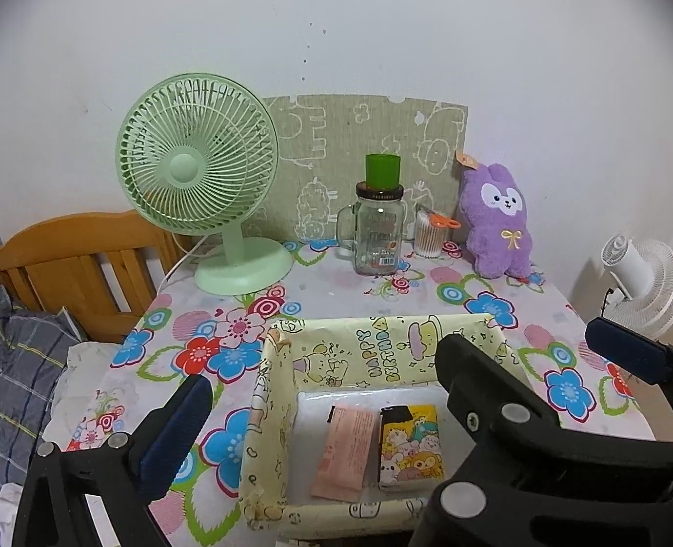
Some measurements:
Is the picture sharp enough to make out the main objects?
Yes, mostly clear
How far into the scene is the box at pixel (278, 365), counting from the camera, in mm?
~226 mm
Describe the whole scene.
A table with a colourful floral cover stands against a pale wall, with a light green fan, a glass jar with a green top and a purple plush toy towards the back. Near the front is an open, cartoon-patterned bin holding a pink pack and a yellow one, with black gripper parts in the foreground. Part of a wooden headboard is on the left and a white fan is on the right.
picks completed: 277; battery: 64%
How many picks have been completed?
277 picks
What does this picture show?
A black gripper is in front of a table with a flowery cover, which holds a fan, a glass jar, a purple plush toy and an open bin with two small packs in it.
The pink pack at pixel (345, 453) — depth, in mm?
~218 mm
